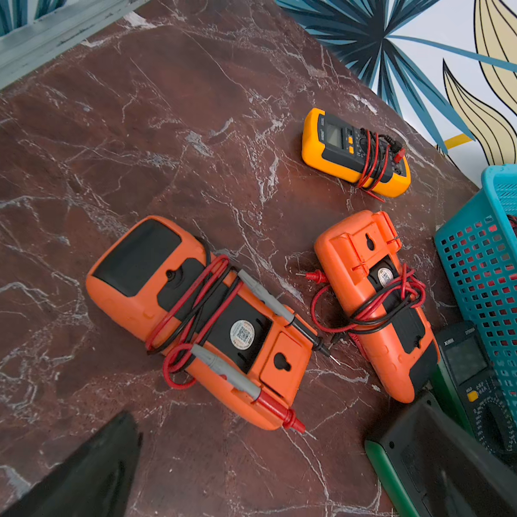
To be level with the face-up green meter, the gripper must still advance 16 centimeters.
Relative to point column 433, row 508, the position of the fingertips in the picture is higher.
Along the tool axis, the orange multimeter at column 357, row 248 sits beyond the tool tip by 18 centimeters.
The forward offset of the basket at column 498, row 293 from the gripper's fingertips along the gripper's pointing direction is 21 centimeters.
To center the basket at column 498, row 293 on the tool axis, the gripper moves 25 centimeters to the right and 9 centimeters down.
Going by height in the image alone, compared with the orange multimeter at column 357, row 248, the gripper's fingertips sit lower.
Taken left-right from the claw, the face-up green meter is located 21 centimeters to the right.
